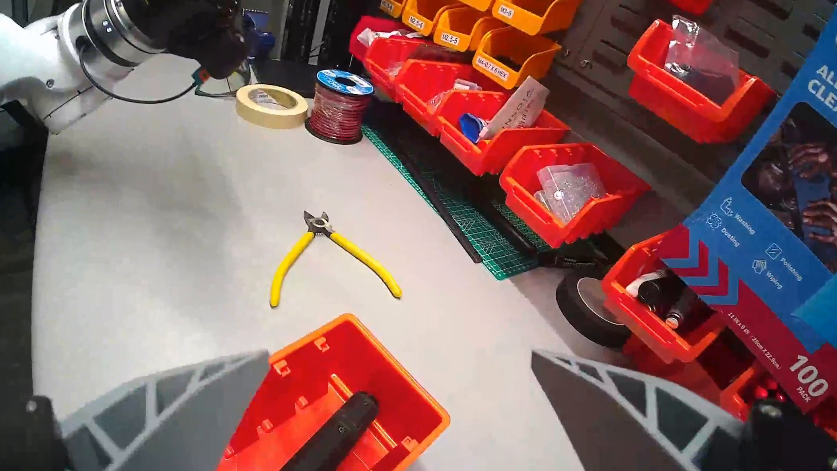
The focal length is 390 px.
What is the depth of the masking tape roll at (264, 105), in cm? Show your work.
Actual size ≈ 11.1 cm
Opposite edges: (236, 100), (307, 112)
Apparent size = sqrt((307 - 236)^2 + (112 - 100)^2) = 72 px
Distance = focal length * actual size / apparent size = 390 * 11.1 / 72 = 60.1 cm
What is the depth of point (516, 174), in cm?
43.3
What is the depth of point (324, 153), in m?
0.584
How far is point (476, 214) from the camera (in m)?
0.583
